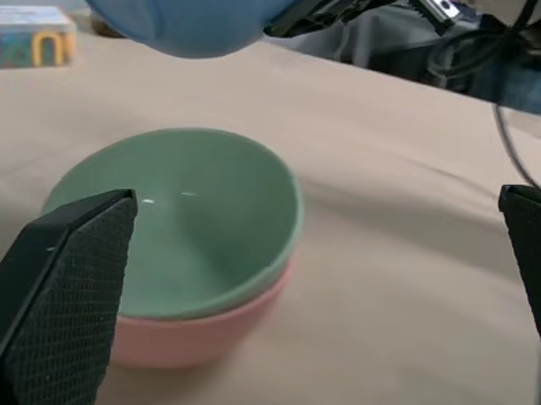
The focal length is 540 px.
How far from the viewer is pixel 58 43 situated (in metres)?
0.641

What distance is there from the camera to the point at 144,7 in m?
0.232

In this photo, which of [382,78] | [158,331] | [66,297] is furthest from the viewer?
[382,78]

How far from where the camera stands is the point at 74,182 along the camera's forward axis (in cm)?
27.3

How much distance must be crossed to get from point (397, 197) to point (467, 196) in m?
0.068

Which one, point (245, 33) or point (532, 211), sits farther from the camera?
point (245, 33)

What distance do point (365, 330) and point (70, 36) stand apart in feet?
1.719

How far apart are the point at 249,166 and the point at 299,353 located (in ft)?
0.345

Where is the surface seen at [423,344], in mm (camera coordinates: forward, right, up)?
(313, 87, -80)

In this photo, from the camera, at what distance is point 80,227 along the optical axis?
3.00 inches

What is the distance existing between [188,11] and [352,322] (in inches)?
7.72

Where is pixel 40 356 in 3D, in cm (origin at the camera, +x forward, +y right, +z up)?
(6.4, -2.7, -1.8)

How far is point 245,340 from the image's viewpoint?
11.73 inches

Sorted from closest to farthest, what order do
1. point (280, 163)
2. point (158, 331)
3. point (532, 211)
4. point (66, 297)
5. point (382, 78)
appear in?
point (66, 297)
point (532, 211)
point (158, 331)
point (280, 163)
point (382, 78)

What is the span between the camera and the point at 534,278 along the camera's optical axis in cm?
9.3

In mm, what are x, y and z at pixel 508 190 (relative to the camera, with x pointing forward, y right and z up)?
(102, 45, 2)

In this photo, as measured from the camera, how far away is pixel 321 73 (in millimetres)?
771

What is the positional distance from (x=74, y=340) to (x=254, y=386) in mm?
214

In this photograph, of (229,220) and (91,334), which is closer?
(91,334)

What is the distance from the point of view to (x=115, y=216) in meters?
0.092

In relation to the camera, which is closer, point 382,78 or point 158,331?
point 158,331

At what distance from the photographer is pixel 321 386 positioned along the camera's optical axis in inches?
10.98

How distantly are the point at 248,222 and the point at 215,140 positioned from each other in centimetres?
5.1
